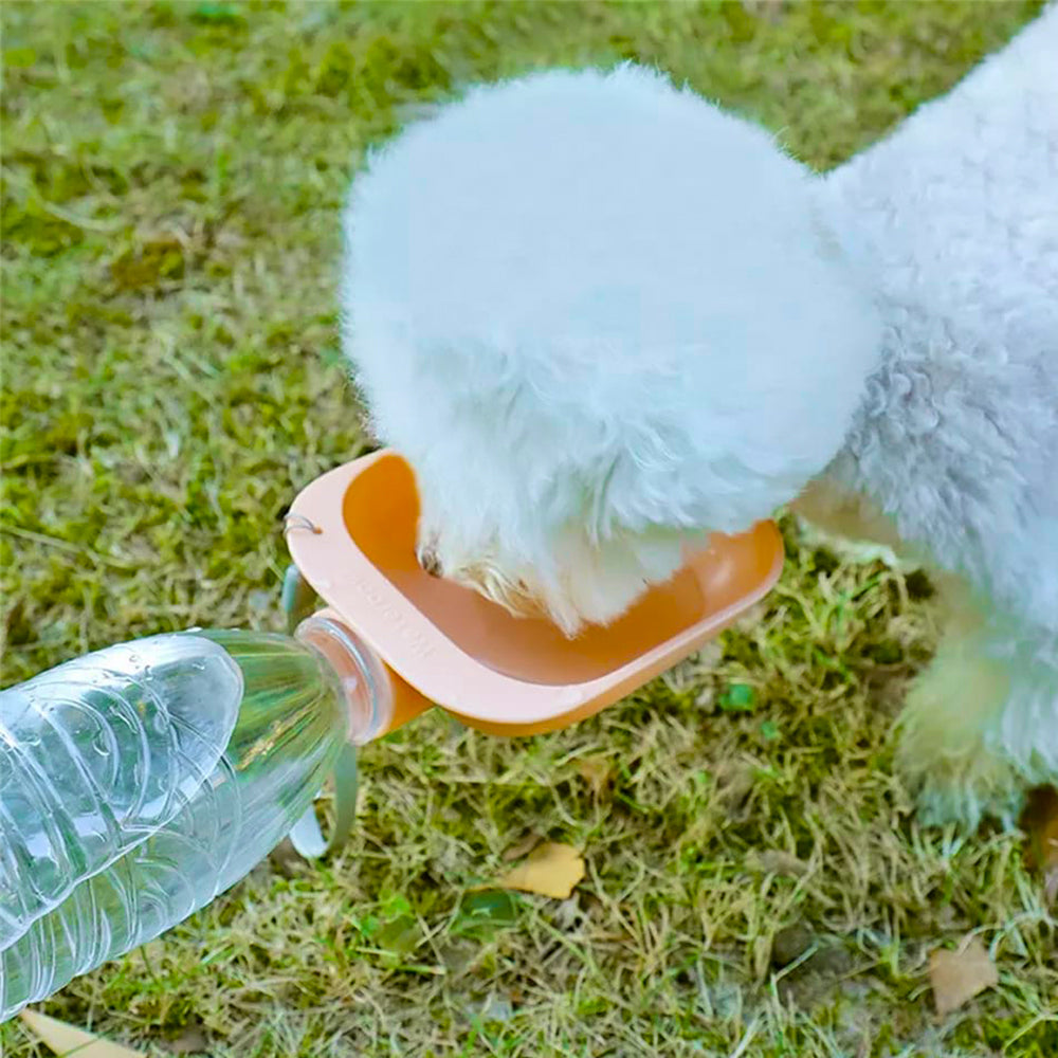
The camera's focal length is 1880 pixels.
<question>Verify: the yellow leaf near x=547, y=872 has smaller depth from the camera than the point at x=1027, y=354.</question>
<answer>No</answer>
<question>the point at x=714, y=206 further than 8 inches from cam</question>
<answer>Yes</answer>
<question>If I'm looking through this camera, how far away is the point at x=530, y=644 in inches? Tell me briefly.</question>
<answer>Roughly 24.0 inches from the viewpoint.</answer>
